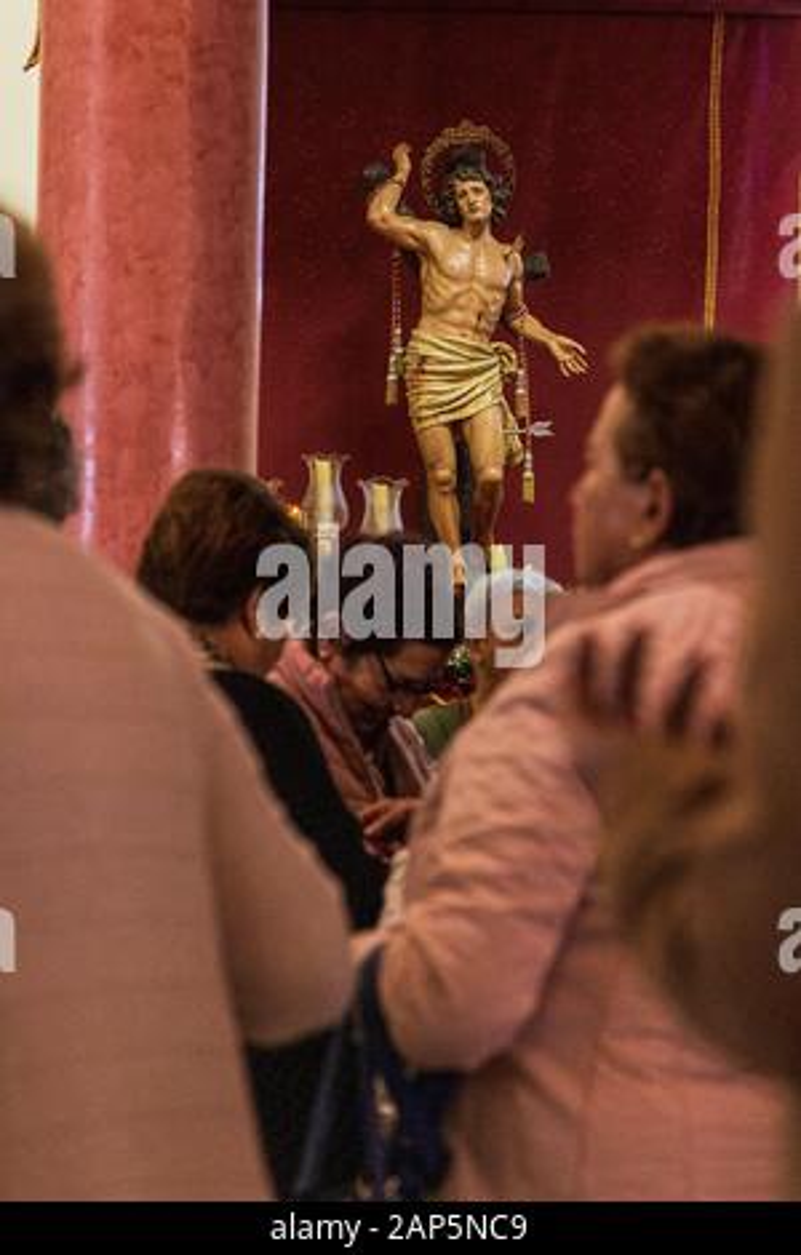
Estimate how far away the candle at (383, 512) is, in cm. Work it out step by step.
Opposite edges: (383, 480), (385, 535)
Real span ≈ 20.9 cm
Span in pixels = sqrt((385 - 383)^2 + (535 - 480)^2) = 55 px
Focal length ≈ 4320 px
Distance = focal length * real span / span in pixels = 4320 * 20.9 / 55 = 1641.6 cm
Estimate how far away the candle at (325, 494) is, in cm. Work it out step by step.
Opposite edges: (324, 456), (325, 523)
Real span ≈ 25.2 cm
Span in pixels = sqrt((325 - 324)^2 + (523 - 456)^2) = 67 px
Distance = focal length * real span / span in pixels = 4320 * 25.2 / 67 = 1624.8 cm
